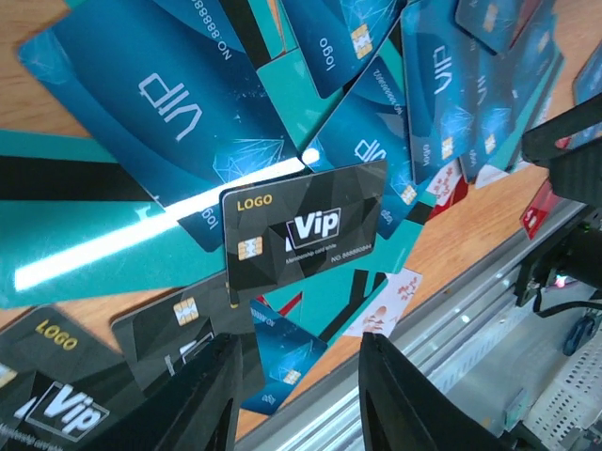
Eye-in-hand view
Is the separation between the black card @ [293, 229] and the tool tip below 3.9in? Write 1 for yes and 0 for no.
1
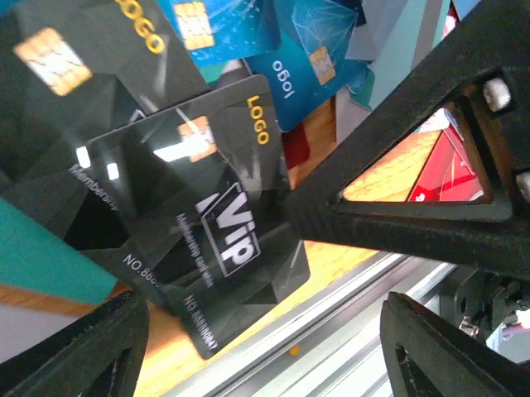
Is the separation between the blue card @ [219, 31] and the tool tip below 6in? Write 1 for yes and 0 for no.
1
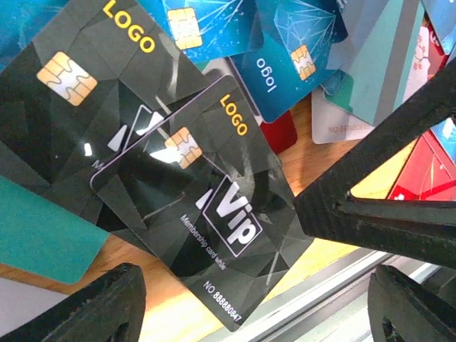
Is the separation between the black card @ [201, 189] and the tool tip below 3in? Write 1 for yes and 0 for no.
1
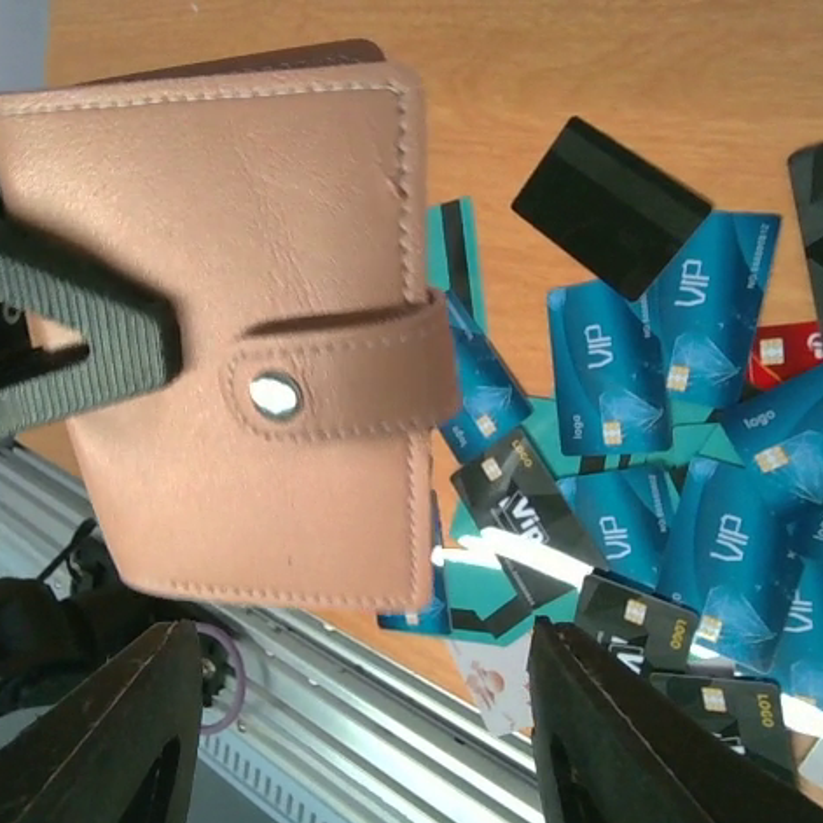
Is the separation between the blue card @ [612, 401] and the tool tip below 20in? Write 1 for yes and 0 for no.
1
